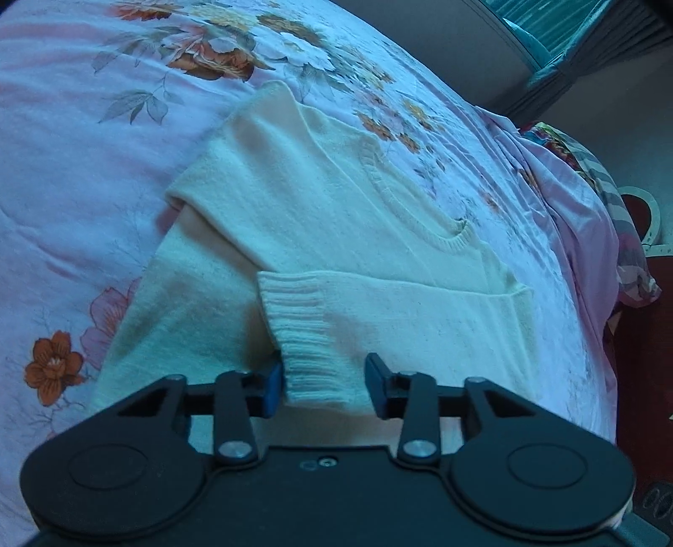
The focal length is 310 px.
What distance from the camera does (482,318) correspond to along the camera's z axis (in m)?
0.293

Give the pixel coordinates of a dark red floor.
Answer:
[639, 358]

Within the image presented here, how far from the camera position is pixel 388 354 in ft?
0.609

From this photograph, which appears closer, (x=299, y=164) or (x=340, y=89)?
(x=299, y=164)

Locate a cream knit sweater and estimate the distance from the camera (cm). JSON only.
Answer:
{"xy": [336, 219], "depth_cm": 23.0}

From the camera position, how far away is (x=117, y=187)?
0.152 metres

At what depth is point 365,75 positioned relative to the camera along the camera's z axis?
17.09 inches

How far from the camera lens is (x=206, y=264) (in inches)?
6.30

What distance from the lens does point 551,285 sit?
0.530 m

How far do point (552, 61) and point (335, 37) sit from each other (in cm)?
173.4

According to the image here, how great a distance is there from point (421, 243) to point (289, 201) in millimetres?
141

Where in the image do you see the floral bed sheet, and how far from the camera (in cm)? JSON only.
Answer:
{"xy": [84, 168], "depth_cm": 14.2}

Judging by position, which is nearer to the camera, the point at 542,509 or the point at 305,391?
the point at 542,509

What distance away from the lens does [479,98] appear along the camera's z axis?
144.8 centimetres

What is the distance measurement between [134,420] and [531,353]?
41.6 centimetres

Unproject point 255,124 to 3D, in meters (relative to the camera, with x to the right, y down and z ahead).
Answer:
(-0.055, -0.122, 0.211)

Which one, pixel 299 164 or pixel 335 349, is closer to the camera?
pixel 335 349

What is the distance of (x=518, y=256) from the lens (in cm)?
44.7

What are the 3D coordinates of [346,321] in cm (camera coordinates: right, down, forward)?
(1.0, 2.1, 17.5)

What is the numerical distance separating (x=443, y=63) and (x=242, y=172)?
1760mm
